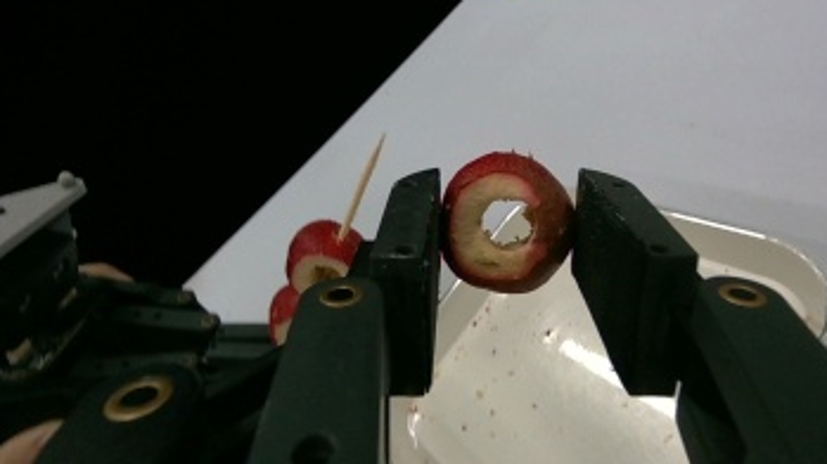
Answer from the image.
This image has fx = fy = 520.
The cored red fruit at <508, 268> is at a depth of 8.6 cm.
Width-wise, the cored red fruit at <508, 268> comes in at 2.3 cm.
